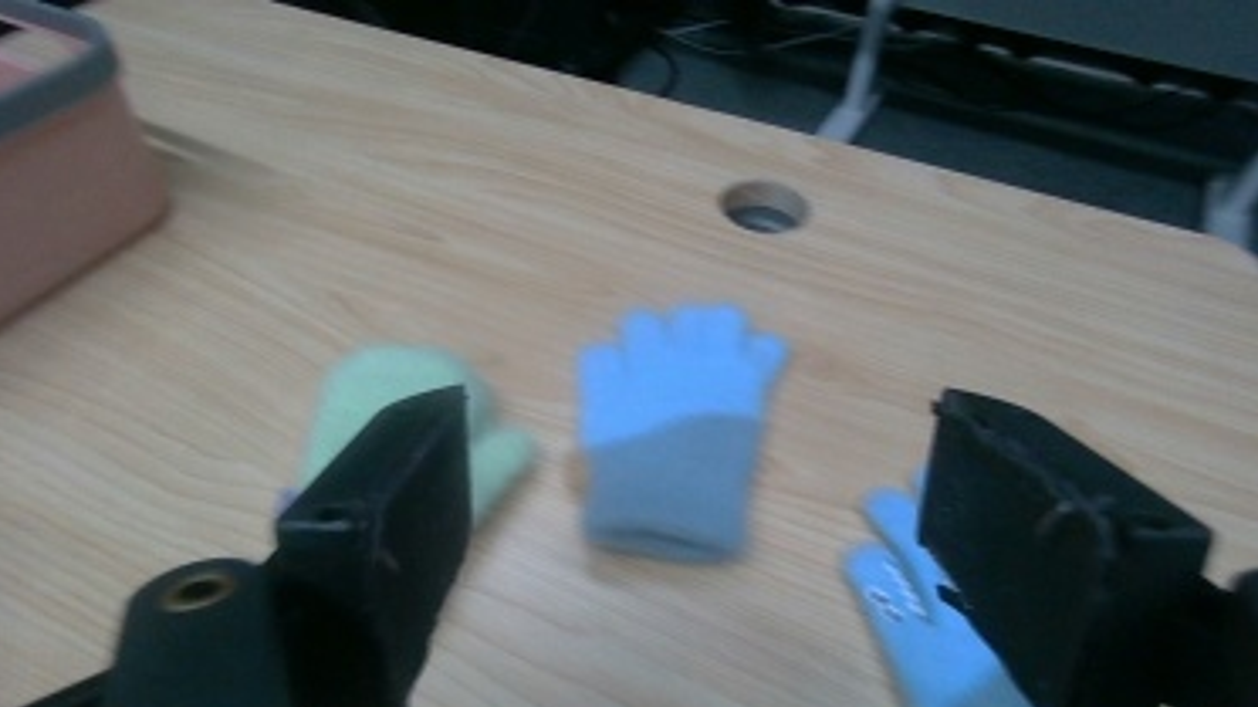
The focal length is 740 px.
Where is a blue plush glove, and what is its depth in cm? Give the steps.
Pixel: (678, 383)
Endpoints: (579, 432), (762, 432)
Size in the image = 762 − 579 = 183 px
Physical size ≈ 7.2 cm
Distance from the camera = focal length × physical size / size in the image = 740 × 7.2 / 183 = 29.1 cm
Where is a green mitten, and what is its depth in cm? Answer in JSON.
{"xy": [380, 377], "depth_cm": 28.3}
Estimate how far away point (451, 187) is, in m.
0.411
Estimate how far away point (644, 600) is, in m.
0.254
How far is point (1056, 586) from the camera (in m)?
0.072
